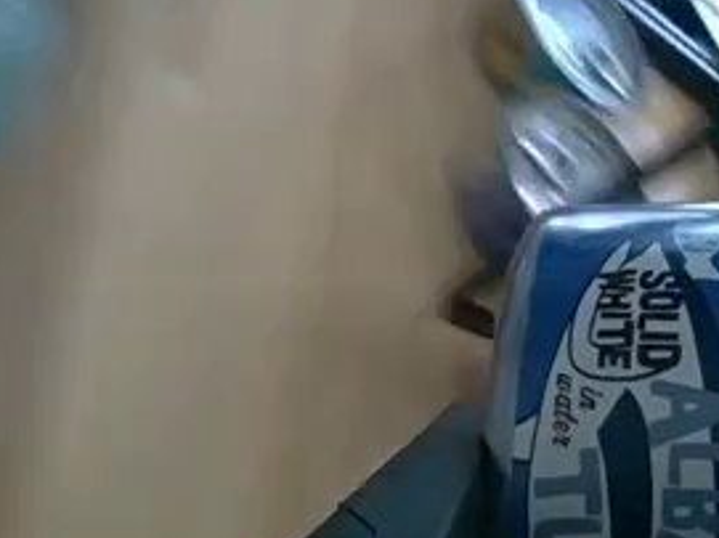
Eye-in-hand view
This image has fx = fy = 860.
Query: Checking: how far is the blue tuna tin at (x=648, y=483) from my camera right now? In cm, please.
Result: 7.8 cm.
Query: how far away is the point at (x=266, y=17) from the blue tuna tin at (x=648, y=483)
In cm, please.
Result: 27.6 cm.
Query: Depth check: is the point at (x=476, y=221) in front of the point at (x=709, y=367) from the camera's point of view? Yes or no?
Result: No.
Query: Can you tell how far the point at (x=266, y=17) is from the camera? In cm, please.
Result: 32.5 cm.
Query: What is the depth value of the point at (x=293, y=290)? In cm, please.
Result: 28.1 cm.
Query: Need depth of the point at (x=298, y=186) from the camera. In cm, please.
Result: 30.0 cm.
Query: Under 20 cm from the camera, the point at (x=531, y=356)? Yes or no?
Result: Yes.
